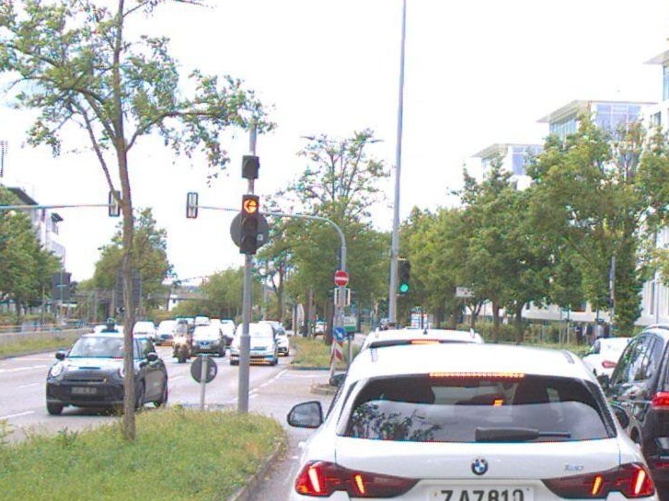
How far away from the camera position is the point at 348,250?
65.2 m

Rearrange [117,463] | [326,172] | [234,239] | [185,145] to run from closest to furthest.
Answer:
[117,463] → [185,145] → [234,239] → [326,172]

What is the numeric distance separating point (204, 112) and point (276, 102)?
929 millimetres

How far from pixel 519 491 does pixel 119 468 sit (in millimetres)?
7933

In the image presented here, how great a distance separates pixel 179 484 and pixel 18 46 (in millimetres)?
5878

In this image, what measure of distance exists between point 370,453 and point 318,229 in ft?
196

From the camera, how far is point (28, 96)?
17.0 meters

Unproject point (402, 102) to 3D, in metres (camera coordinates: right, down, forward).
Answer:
(1.78, -3.68, 39.02)

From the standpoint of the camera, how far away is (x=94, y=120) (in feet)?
53.8

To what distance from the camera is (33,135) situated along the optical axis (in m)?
17.3

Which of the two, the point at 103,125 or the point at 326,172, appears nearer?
the point at 103,125

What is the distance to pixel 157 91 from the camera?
1468 centimetres

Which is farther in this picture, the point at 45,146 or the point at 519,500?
the point at 45,146

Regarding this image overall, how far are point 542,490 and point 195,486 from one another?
21.2 feet

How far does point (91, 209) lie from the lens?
58737 mm

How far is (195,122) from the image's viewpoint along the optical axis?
53.4 feet

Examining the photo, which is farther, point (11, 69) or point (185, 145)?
point (185, 145)

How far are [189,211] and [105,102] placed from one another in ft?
143

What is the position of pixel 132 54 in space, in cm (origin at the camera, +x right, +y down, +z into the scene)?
(-207, -193, 1579)

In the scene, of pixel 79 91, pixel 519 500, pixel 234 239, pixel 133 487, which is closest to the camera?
pixel 519 500

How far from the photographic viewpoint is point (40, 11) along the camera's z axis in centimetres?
1649

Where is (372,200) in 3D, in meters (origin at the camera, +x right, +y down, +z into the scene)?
(2.04, -2.50, 79.63)

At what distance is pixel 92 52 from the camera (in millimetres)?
15823
